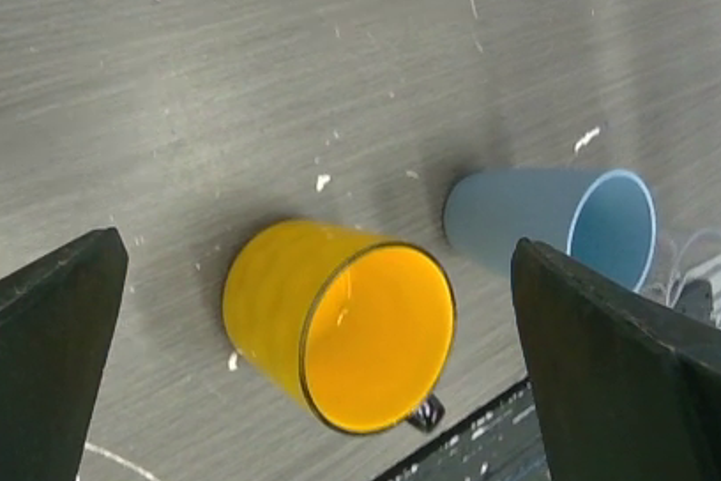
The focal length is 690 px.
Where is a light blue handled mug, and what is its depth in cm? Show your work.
Position in the image: (596, 216)
Opposite edges: (444, 210), (656, 233)
Apparent size = √((656 − 444)² + (233 − 210)²) = 213 px
True size ≈ 12.1 cm
Depth = focal length × true size / apparent size = 690 × 12.1 / 213 = 39.2 cm
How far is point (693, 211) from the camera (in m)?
0.605
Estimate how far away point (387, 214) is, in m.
0.411
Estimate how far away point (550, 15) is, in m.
0.475
